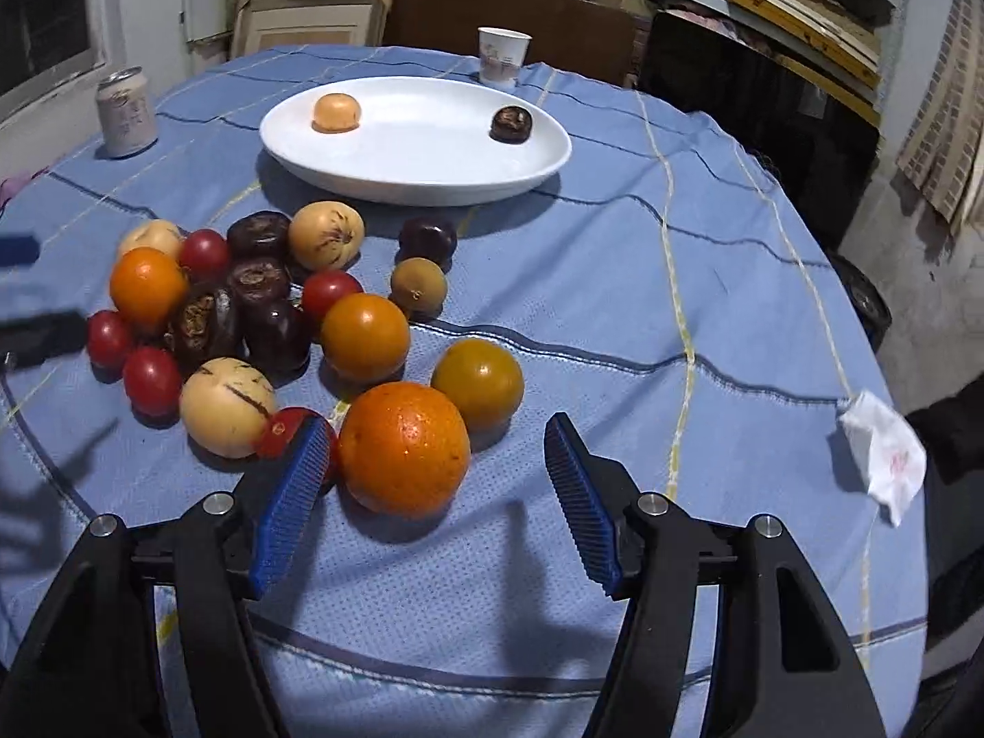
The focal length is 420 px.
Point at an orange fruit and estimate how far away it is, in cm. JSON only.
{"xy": [403, 435], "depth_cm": 12.4}
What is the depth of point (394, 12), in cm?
119.0
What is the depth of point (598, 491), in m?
0.079
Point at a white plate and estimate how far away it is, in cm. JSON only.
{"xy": [422, 144], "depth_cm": 34.9}
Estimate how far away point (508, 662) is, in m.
0.102
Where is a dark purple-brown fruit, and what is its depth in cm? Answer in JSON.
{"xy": [258, 234], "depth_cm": 22.1}
